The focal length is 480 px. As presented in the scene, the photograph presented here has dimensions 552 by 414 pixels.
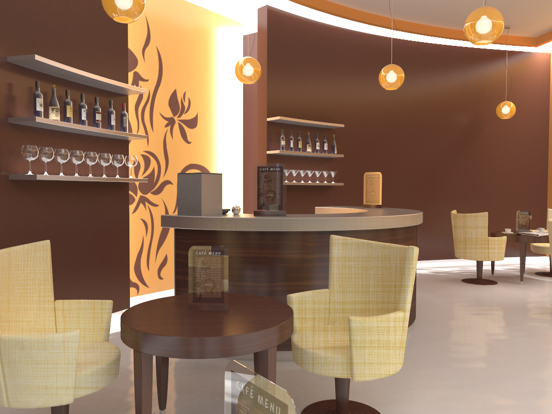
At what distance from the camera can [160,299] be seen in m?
2.71

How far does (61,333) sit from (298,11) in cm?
599

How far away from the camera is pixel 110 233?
4.61 m

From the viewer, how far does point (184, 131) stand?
20.8 feet

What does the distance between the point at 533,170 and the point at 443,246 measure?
2261 mm

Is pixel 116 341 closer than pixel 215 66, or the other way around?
pixel 116 341

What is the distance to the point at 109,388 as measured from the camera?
10.3 ft

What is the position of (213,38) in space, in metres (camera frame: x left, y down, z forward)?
(0.88, -2.37, 6.73)

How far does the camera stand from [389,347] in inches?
95.4

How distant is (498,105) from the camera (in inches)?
310

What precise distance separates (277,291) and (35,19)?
2.86 metres

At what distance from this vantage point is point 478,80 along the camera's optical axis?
330 inches

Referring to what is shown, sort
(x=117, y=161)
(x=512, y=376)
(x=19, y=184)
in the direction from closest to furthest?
(x=512, y=376) → (x=19, y=184) → (x=117, y=161)

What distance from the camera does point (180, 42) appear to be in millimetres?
6262

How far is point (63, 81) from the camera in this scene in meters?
4.06

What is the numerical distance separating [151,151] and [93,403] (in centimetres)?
360

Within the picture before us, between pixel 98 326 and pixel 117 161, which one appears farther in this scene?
pixel 117 161

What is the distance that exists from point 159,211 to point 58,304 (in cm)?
343

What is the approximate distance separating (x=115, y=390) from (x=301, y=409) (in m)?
1.22

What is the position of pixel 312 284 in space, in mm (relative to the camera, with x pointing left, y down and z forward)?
(-275, 589, 3616)

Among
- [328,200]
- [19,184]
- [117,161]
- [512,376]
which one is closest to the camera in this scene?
[512,376]

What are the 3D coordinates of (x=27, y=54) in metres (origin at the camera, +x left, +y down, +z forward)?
(1.93, -1.18, 3.70)

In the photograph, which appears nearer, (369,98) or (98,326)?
(98,326)
